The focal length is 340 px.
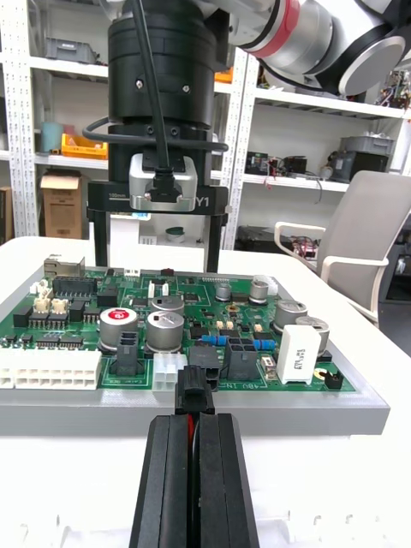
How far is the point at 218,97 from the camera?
2165 millimetres

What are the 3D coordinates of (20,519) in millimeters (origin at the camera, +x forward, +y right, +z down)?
(154, -85, 114)

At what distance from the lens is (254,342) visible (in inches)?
7.69

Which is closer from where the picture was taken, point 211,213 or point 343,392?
point 343,392

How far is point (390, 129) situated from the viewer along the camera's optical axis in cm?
222.1

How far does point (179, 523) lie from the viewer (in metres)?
0.07

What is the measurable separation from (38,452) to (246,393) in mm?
96

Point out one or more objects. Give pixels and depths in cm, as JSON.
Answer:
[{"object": "plug", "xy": [193, 396], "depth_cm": 11.5}, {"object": "black header", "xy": [202, 356], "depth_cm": 16.3}]

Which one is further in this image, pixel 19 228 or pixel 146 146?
pixel 19 228

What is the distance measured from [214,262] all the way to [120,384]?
184 millimetres

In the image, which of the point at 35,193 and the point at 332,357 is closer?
the point at 332,357

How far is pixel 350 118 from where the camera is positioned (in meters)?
2.63

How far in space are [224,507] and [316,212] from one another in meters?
2.90

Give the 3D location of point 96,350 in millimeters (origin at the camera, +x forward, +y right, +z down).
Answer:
(162, -51, 38)

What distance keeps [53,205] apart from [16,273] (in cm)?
167.8

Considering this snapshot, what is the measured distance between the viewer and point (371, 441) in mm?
170

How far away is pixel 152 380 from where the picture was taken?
0.492 feet

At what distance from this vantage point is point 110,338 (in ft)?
0.56
